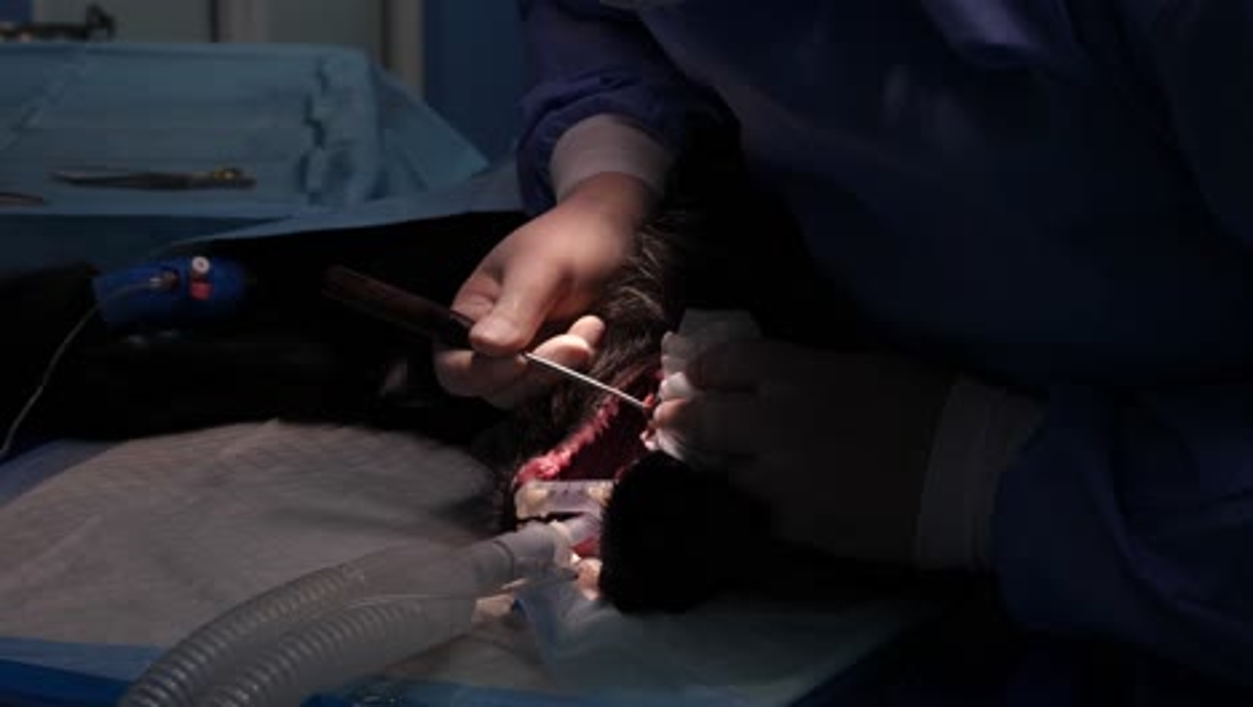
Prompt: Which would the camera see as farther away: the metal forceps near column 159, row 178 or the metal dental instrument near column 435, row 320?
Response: the metal forceps

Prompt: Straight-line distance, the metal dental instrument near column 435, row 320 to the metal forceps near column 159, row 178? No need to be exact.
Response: 2 ft

